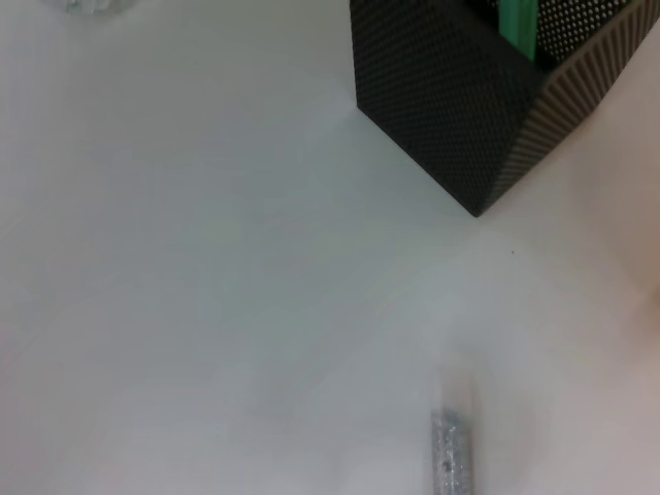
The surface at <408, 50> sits 7.4in from the camera.
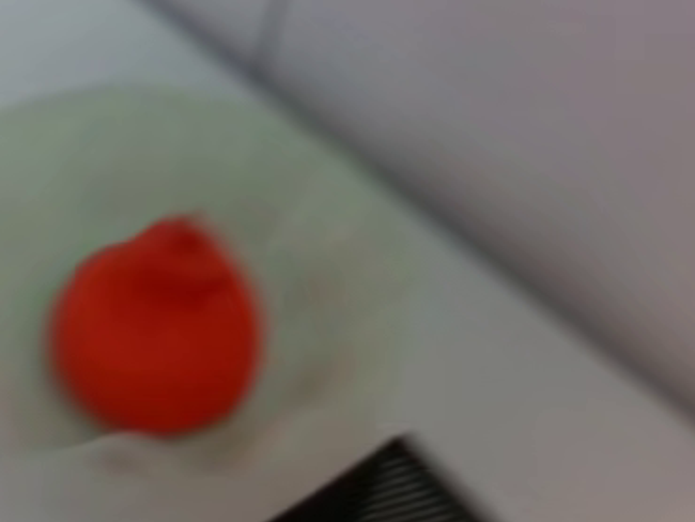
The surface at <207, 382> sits 17.4in from the camera.
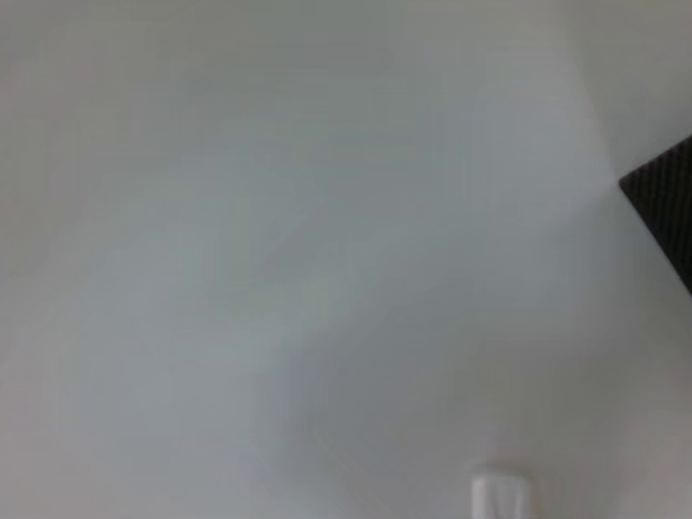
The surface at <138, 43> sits 8.1in from the camera.
